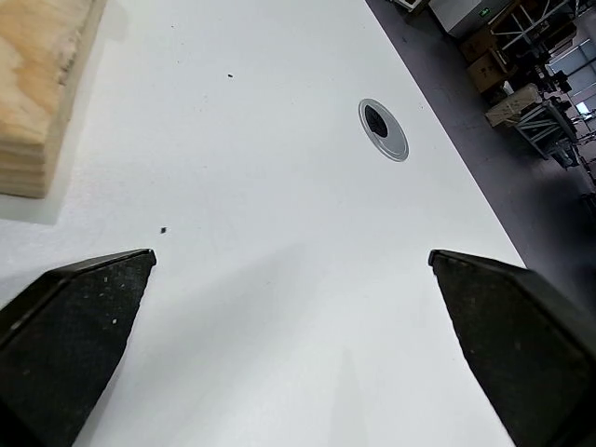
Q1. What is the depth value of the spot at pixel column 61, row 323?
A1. 6.4 cm

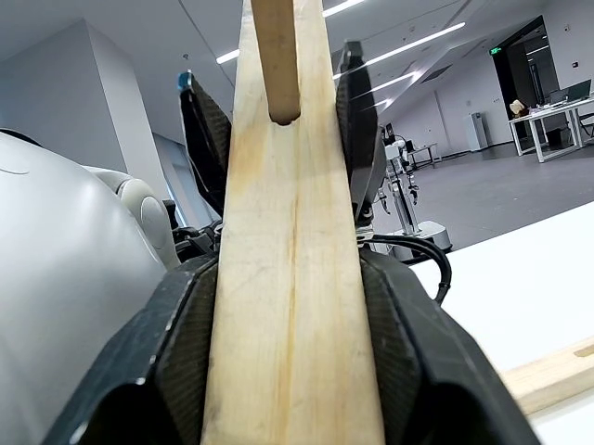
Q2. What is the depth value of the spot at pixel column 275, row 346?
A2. 7.0 cm

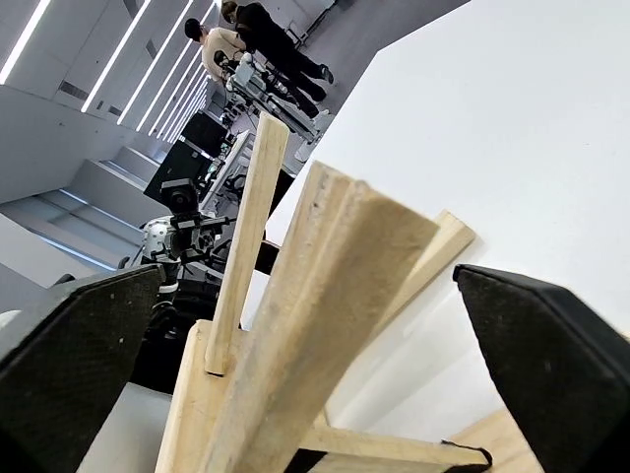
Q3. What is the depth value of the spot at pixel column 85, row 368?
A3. 7.5 cm

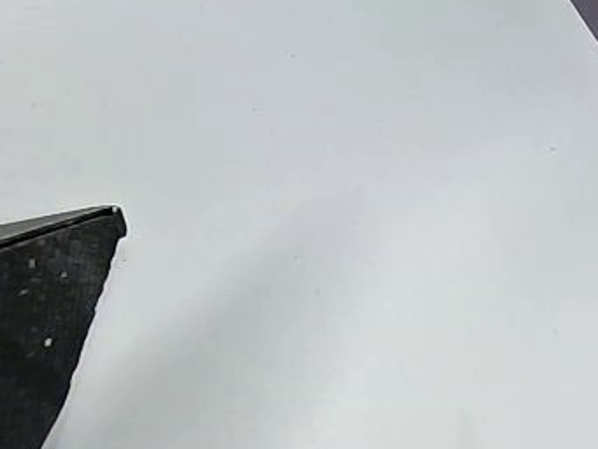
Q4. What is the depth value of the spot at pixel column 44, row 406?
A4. 8.8 cm

